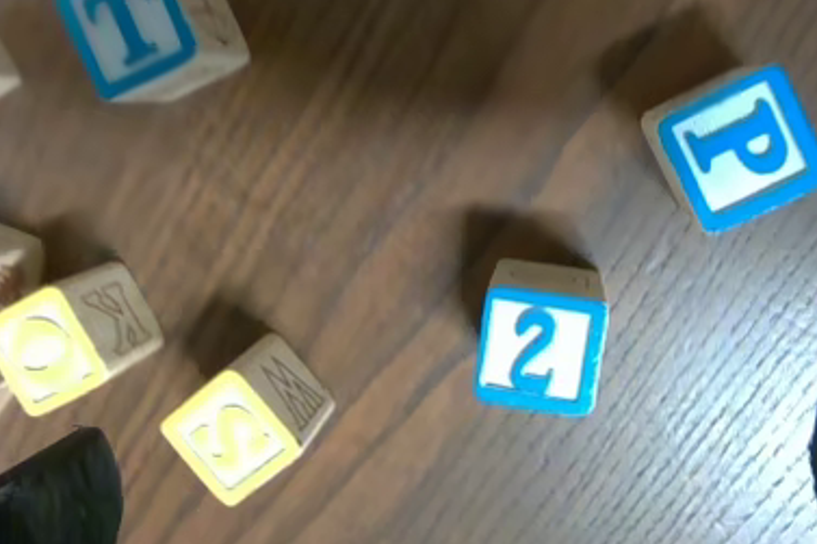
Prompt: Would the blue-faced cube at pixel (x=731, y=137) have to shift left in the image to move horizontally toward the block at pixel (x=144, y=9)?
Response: Yes.

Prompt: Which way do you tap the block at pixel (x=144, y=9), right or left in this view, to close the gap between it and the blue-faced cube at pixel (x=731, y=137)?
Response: Right.

